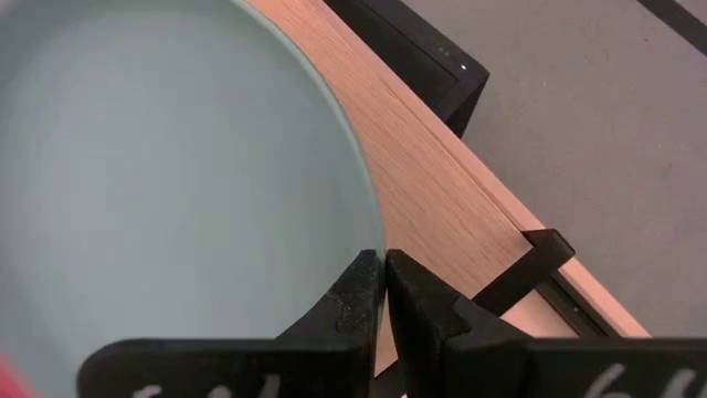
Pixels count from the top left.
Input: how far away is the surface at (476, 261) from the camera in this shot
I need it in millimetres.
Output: Estimated at 163 millimetres.
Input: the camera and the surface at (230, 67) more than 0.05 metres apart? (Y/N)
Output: Y.
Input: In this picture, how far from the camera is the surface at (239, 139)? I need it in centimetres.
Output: The surface at (239, 139) sits about 12.8 centimetres away.
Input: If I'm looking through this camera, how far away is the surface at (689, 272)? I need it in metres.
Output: 0.936 metres or so.
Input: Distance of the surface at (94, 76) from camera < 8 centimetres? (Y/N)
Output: N.
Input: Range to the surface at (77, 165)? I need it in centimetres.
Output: Depth: 14.2 centimetres.
